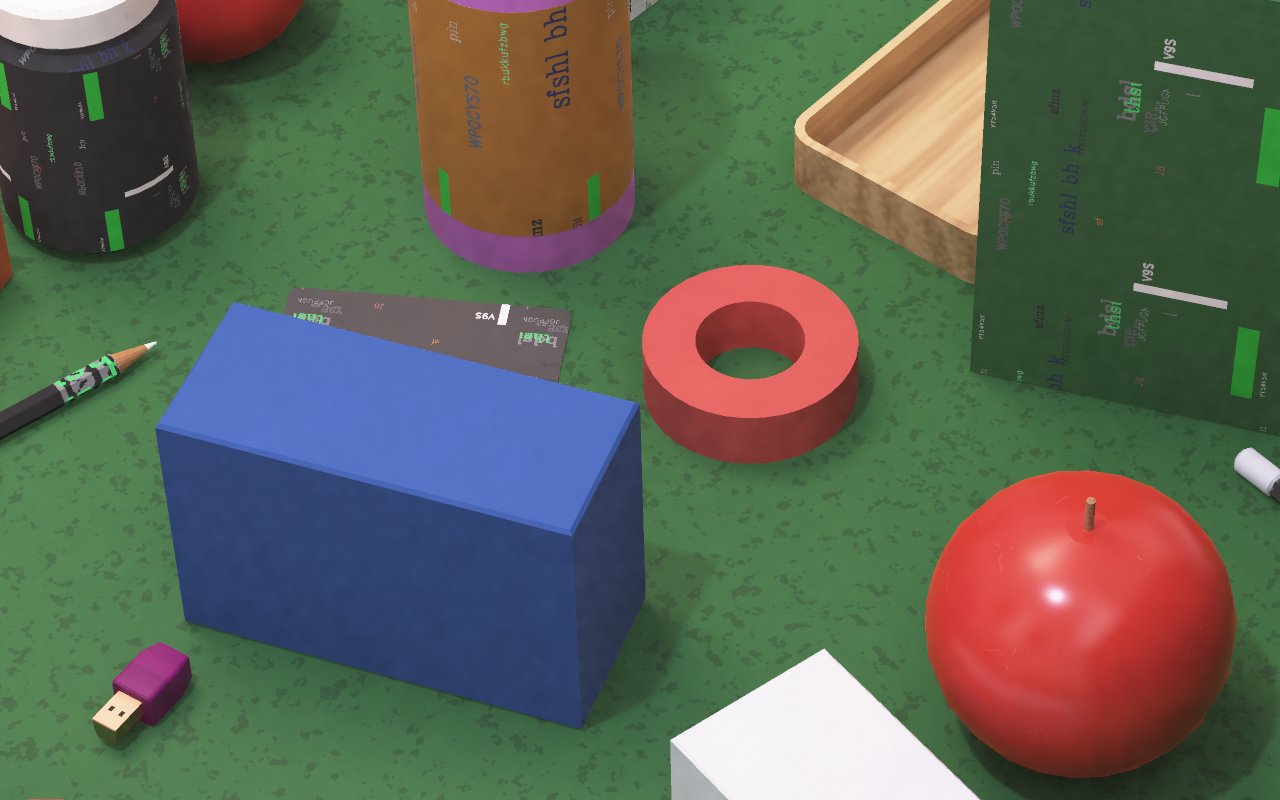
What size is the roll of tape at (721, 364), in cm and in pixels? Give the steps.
Physical size ≈ 6.2 cm
Endpoints: (643, 364), (857, 364)
Size in the image = 857 − 643 = 214 px
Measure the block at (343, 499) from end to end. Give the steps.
Physical size ≈ 13.8 cm
Endpoints: (159, 453), (644, 574)
Size in the image = √((644 − 159)² + (574 − 453)²) = 500 px
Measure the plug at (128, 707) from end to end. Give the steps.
Physical size ≈ 3.2 cm
Endpoints: (100, 738), (180, 653)
Size in the image = √((180 − 100)² + (738 − 653)²) = 117 px
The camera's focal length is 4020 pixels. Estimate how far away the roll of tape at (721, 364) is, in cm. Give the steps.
Distance from the camera = focal length × physical size ÷ size in the image = 4020 × 6.2 ÷ 214 = 116.5 cm
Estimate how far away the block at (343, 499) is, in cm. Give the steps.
Distance from the camera = focal length × physical size ÷ size in the image = 4020 × 13.8 ÷ 500 = 111.0 cm
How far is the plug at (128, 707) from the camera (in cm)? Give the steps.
Distance from the camera = focal length × physical size ÷ size in the image = 4020 × 3.2 ÷ 117 = 109.9 cm
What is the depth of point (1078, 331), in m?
1.155
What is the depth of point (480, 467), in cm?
104.9
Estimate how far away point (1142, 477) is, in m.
1.150
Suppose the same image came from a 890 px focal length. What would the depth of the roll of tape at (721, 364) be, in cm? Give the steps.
Distance from the camera = focal length × physical size ÷ size in the image = 890 × 6.2 ÷ 214 = 25.8 cm
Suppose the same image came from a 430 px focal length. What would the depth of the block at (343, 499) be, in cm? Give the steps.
Distance from the camera = focal length × physical size ÷ size in the image = 430 × 13.8 ÷ 500 = 11.9 cm
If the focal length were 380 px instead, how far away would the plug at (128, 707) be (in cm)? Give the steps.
Distance from the camera = focal length × physical size ÷ size in the image = 380 × 3.2 ÷ 117 = 10.4 cm
